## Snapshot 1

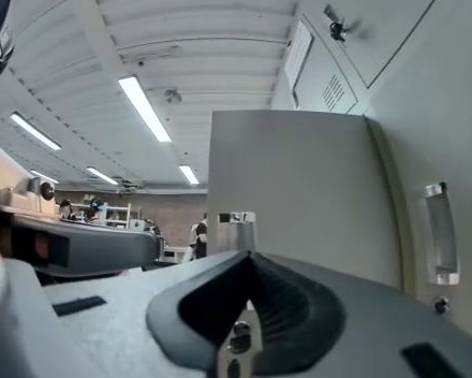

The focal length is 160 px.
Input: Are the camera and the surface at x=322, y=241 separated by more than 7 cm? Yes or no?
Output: yes
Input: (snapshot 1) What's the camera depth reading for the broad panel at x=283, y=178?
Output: 18.9 cm from the camera.
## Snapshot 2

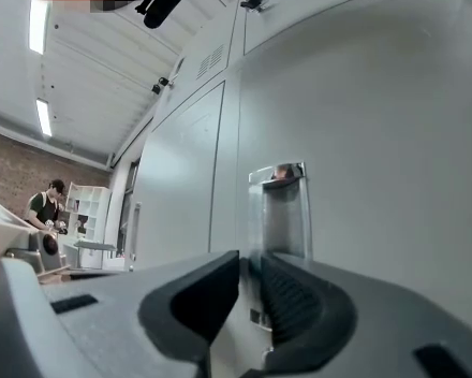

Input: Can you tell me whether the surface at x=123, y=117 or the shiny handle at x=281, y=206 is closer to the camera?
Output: That's the shiny handle at x=281, y=206.
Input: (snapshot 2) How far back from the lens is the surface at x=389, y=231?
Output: It's about 5.7 cm away.
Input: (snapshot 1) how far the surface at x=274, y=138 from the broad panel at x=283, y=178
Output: Roughly 5.7 cm.
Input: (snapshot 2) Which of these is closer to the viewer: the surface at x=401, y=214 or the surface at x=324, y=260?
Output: The surface at x=401, y=214 is nearer.
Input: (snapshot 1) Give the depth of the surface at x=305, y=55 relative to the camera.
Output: Estimated at 36.2 cm.
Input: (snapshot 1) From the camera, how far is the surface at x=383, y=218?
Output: 16.8 cm from the camera.
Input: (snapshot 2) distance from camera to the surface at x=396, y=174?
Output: I'd estimate 5.8 cm.
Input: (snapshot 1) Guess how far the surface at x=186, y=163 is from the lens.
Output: Close to 391.5 cm.
